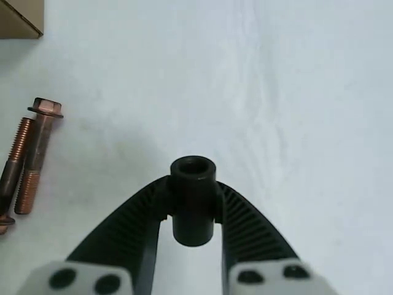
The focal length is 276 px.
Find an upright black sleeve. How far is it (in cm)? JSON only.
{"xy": [193, 197], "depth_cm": 12.1}
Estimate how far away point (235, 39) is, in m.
0.187
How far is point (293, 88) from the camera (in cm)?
18.4
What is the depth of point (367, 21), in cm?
18.5
